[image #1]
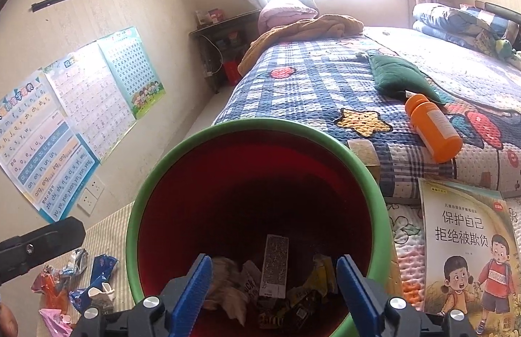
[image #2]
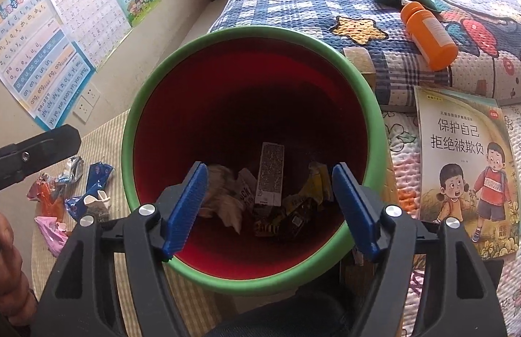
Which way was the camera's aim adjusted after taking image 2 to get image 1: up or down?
up
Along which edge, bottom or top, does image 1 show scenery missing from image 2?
top
